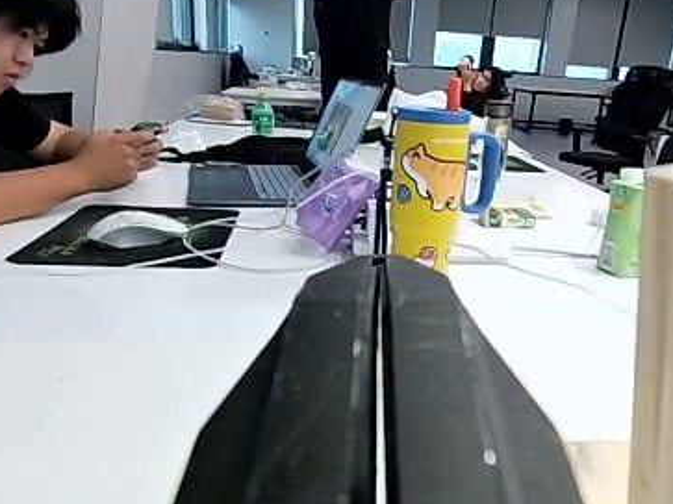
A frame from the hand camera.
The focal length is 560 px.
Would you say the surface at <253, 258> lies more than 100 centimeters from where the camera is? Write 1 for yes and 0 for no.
0
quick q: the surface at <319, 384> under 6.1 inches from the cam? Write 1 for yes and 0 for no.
1
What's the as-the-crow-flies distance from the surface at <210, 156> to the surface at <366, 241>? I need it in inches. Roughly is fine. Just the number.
28
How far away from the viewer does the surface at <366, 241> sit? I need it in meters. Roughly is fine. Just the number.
0.74
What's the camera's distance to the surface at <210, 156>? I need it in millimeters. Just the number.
1335
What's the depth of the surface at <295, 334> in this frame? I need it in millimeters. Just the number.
73
